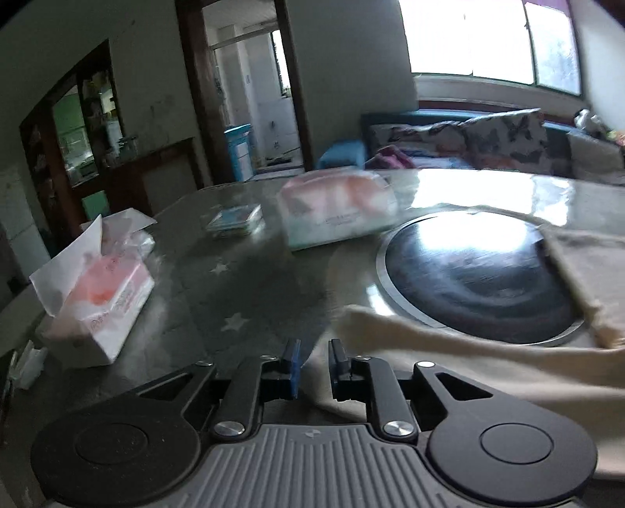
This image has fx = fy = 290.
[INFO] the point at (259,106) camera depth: 377 cm
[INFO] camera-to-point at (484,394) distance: 7 cm
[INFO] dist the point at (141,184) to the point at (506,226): 262 cm
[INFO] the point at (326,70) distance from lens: 161 cm
